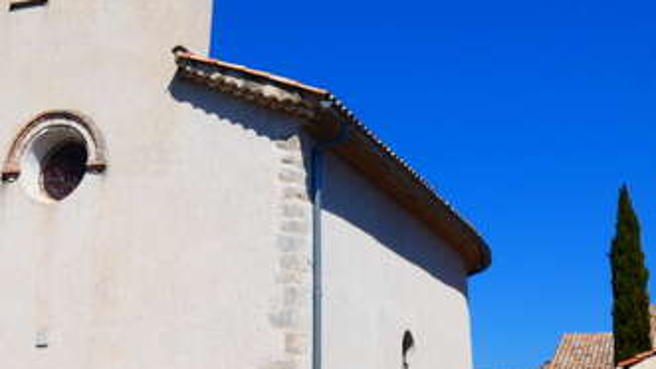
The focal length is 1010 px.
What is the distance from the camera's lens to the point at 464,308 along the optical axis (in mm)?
19663

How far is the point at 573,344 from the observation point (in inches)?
1579

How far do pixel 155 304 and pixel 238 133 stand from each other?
2.04 metres

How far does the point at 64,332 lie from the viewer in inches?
442

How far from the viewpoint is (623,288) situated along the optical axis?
32.6 meters

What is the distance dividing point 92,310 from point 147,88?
2595mm

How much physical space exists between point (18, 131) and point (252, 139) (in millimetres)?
3167

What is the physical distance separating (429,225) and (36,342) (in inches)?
281

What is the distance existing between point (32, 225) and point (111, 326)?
170cm

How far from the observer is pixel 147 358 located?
35.2 feet

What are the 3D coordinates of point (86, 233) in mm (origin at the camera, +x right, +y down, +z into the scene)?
(-2726, 546, 11448)

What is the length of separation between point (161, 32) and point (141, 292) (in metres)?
3.05

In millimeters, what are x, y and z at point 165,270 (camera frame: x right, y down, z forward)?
(-1745, 923, 10904)

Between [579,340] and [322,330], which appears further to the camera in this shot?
[579,340]

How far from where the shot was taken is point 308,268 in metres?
10.7

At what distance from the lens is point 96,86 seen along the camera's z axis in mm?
11985

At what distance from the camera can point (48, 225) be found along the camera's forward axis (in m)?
11.7

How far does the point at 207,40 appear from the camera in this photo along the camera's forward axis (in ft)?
39.9

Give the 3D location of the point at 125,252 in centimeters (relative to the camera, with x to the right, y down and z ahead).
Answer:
(-222, 75, 1115)

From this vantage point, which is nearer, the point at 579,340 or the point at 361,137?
the point at 361,137

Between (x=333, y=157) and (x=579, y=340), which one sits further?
(x=579, y=340)
